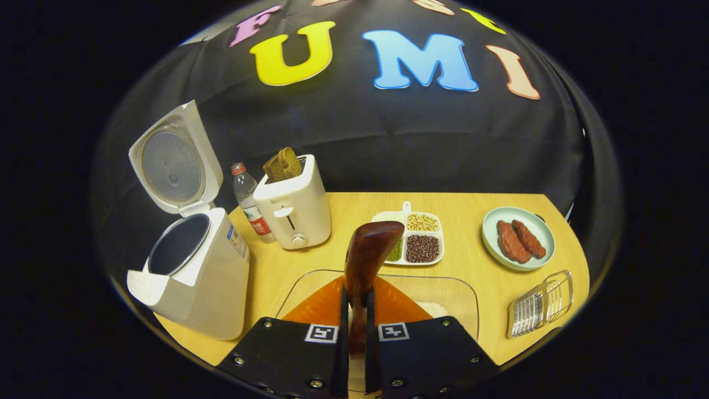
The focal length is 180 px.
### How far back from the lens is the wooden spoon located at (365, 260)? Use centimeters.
9.0 cm

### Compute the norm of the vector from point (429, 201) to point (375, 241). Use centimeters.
42.7 cm

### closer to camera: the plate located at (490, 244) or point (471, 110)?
the plate located at (490, 244)

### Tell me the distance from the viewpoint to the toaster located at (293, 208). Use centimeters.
30.5 cm

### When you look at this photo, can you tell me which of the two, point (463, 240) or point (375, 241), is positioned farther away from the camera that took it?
point (463, 240)

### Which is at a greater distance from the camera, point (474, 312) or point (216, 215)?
point (216, 215)

